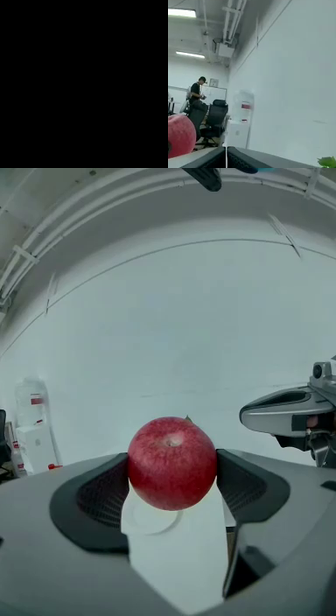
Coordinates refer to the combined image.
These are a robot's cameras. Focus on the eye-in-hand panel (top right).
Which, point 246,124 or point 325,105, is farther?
point 246,124

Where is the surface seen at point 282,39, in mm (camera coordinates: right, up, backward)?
(321, 466, -1195)

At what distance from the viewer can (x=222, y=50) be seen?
369.7 cm

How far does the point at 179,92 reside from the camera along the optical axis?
4.082m

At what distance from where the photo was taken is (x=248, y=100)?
5.623 ft

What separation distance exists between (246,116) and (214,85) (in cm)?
326.6

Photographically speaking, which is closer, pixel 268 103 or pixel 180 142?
pixel 180 142

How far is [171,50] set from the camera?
4129 millimetres

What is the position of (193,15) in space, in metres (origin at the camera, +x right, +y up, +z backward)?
(-1.198, 1.471, -2.081)

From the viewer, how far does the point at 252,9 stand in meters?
2.595

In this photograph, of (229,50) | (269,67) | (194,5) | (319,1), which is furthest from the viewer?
(229,50)

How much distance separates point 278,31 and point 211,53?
12.325ft

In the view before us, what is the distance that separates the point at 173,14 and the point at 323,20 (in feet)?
8.897

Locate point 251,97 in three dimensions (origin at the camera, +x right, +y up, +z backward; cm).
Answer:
(-0.4, -20.2, -173.5)

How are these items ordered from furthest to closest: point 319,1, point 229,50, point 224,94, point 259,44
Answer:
1. point 224,94
2. point 229,50
3. point 259,44
4. point 319,1

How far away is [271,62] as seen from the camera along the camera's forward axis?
4.446ft

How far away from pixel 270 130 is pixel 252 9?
2.734 m

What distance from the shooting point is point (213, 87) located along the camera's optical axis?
4526 millimetres

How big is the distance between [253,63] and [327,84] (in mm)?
1555

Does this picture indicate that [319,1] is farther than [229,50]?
No

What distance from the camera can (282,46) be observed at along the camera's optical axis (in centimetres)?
116.9

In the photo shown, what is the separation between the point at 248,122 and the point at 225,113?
100.5 centimetres

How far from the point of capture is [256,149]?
1.277 metres
